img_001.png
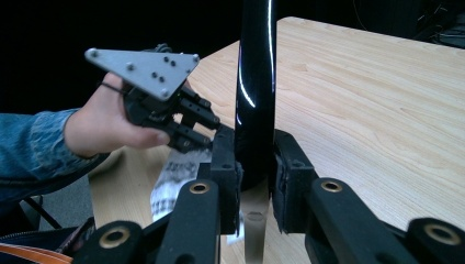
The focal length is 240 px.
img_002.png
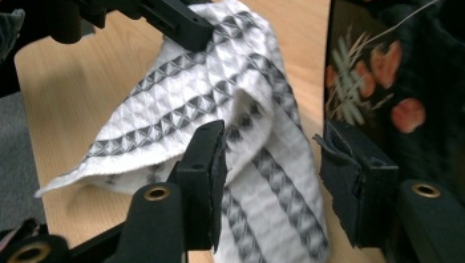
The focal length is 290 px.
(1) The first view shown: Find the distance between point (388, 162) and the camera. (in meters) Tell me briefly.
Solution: Looks like 0.269 m.
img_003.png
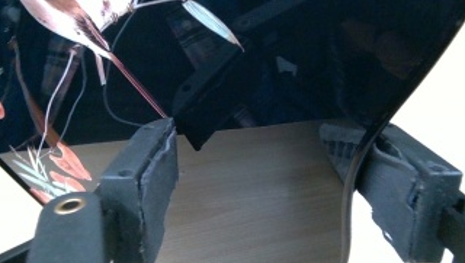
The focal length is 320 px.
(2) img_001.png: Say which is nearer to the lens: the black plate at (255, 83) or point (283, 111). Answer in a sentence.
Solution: Pretty sure it's the black plate at (255, 83).
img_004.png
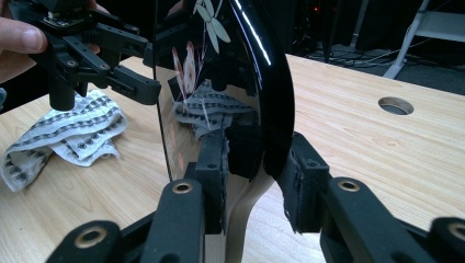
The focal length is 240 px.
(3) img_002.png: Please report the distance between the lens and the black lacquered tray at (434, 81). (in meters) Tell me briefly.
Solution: Around 0.111 m.
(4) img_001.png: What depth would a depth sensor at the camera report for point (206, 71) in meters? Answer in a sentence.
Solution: That's 0.539 m.
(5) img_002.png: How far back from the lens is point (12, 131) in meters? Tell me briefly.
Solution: Approximately 1.210 m.
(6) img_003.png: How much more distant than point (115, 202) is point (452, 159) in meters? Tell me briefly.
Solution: 0.150 m.
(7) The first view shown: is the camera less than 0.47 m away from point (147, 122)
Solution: Yep
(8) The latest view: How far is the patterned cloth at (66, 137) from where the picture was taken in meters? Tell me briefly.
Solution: Close to 0.306 m.
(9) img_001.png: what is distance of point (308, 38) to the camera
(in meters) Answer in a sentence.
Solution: That's 0.534 m.
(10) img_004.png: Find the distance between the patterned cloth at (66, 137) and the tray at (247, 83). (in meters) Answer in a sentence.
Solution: I get 0.313 m.
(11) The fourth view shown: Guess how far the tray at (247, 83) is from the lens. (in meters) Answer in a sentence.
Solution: It's roughly 0.085 m from the lens.
